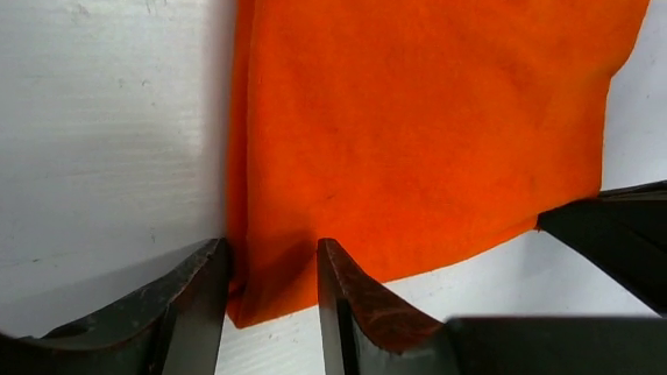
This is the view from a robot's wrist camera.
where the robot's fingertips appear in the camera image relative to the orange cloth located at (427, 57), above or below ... Below
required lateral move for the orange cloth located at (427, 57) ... Right
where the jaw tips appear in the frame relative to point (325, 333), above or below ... Above
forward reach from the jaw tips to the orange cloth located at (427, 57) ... 6.1 cm
